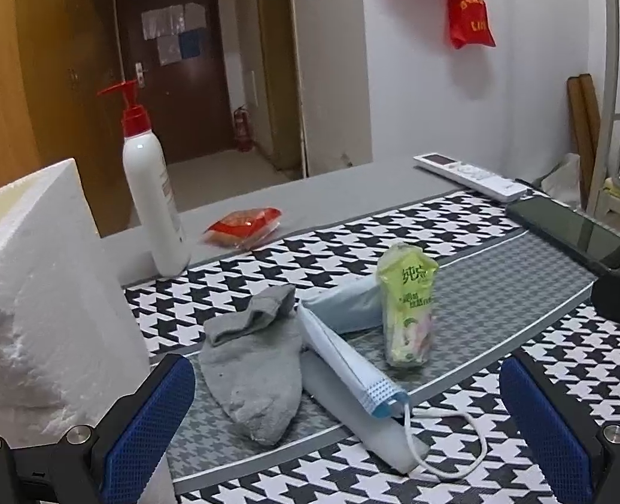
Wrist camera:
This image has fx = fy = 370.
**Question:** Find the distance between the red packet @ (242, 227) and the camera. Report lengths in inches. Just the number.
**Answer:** 15.6

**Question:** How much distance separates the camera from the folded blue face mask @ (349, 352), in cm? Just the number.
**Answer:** 19.7

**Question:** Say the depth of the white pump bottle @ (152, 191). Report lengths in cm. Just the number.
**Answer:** 32.2

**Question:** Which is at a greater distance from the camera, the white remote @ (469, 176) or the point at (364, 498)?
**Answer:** white remote @ (469, 176)

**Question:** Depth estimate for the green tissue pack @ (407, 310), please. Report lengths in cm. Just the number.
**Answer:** 22.5

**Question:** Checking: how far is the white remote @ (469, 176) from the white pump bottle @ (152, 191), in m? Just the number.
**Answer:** 0.393

